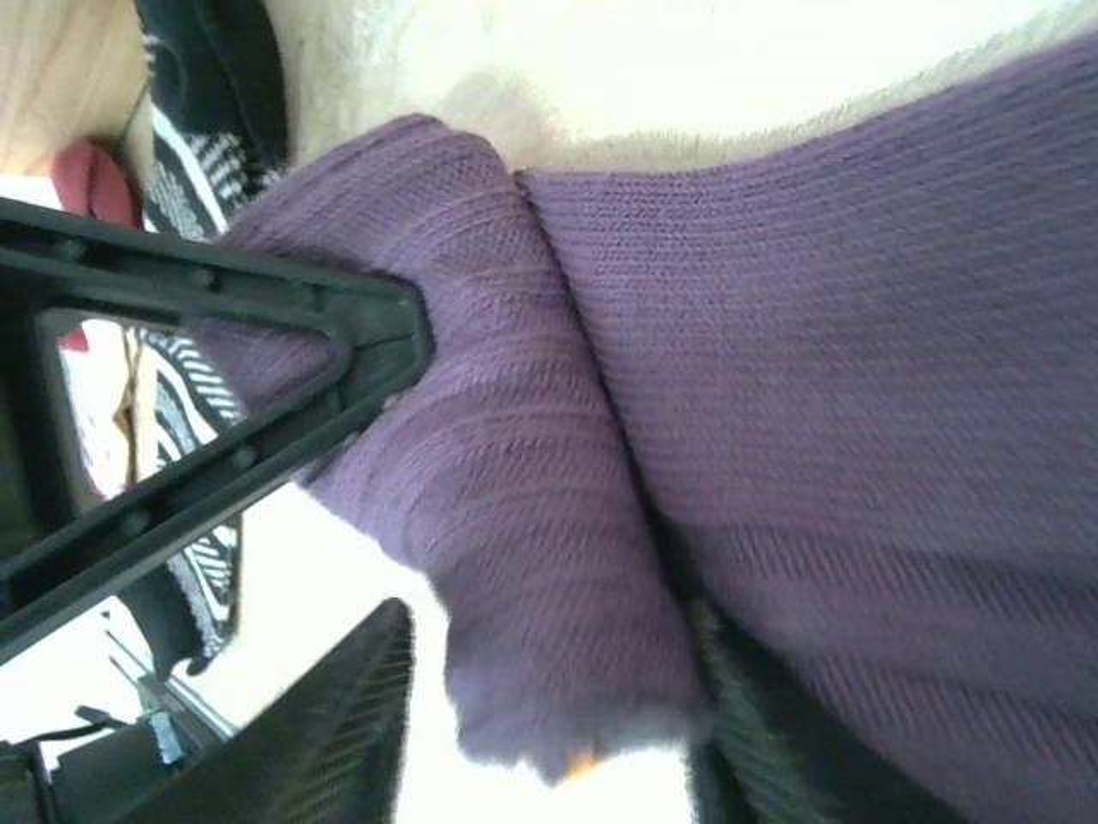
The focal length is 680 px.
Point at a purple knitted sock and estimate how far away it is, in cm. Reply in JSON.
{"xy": [489, 481], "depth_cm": 8.4}
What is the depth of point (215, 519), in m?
0.089
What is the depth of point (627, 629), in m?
0.072
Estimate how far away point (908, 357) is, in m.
0.071
